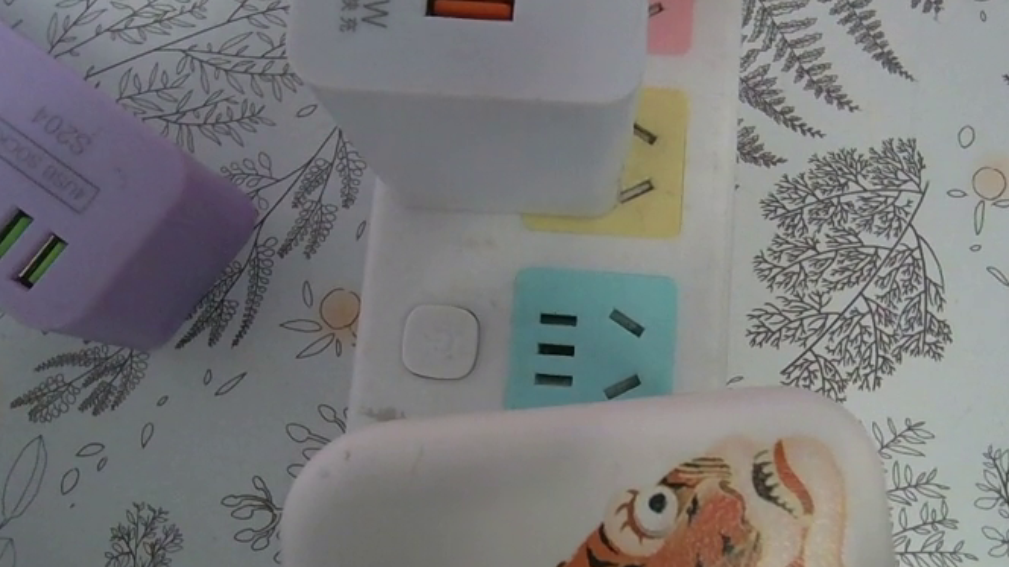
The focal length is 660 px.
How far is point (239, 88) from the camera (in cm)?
17.5
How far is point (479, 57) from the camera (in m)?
0.091
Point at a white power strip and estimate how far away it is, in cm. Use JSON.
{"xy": [441, 341], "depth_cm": 13.4}
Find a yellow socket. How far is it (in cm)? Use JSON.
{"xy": [661, 189], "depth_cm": 14.0}
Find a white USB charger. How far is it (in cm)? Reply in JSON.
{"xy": [471, 81], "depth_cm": 9.1}
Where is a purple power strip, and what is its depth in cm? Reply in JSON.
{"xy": [44, 236], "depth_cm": 13.8}
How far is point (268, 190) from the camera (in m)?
0.171
